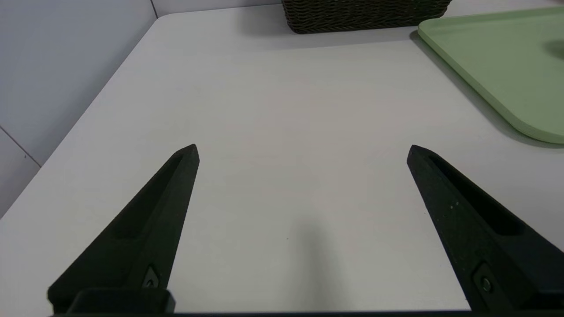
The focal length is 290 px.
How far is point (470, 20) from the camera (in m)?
0.406
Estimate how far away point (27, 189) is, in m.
0.253
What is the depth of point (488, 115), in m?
0.272
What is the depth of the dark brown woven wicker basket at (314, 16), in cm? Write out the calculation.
Real size ≈ 22.8 cm
Edges: (286, 16), (438, 16)
Apparent size = 438 - 286 = 152 px
Distance = focal length · real size / apparent size = 290 · 22.8 / 152 = 43.5 cm
